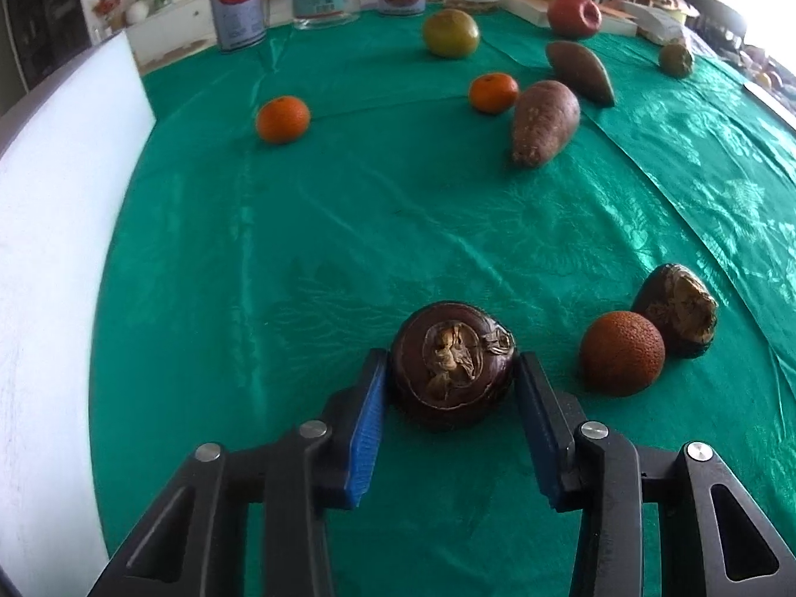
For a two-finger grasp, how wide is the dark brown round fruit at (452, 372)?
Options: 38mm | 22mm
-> 38mm
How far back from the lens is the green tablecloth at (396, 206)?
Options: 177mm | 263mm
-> 177mm
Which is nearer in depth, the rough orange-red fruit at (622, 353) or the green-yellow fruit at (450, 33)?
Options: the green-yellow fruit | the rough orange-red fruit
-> the rough orange-red fruit
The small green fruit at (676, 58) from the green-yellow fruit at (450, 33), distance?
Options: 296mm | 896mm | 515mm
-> 296mm
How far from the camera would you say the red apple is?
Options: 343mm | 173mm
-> 343mm
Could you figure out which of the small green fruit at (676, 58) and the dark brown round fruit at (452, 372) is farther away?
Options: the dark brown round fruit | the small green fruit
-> the small green fruit
